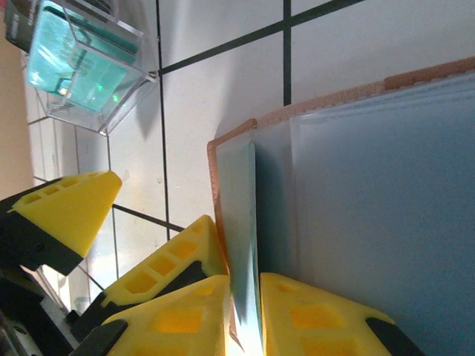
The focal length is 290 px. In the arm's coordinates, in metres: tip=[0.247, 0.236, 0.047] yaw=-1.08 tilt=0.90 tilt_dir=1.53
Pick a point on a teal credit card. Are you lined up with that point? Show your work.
Teal credit card: at (55, 61)
Where the gripper would land, going straight down: (286, 271)
Offset right in the picture ≈ -0.166 m
Offset up in the picture ≈ 0.114 m
Picture right, in the arm's axes = (cos(yaw), sin(yaw)) = (cos(-1.08), sin(-1.08)) = (0.471, -0.882)
Picture up, in the arm's axes = (-sin(yaw), cos(yaw)) = (0.882, 0.471)
Move = offset right × picture right + offset up × picture up = -0.166 × (0.471, -0.882) + 0.114 × (0.882, 0.471) = (0.022, 0.200) m
New position = tip + move = (0.247, 0.236) + (0.022, 0.200) = (0.269, 0.436) m
Distance to move = √(0.022² + 0.200²) = 0.201 m
Lined up (within 0.02 m)? 0.201 ≥ 0.02, so no
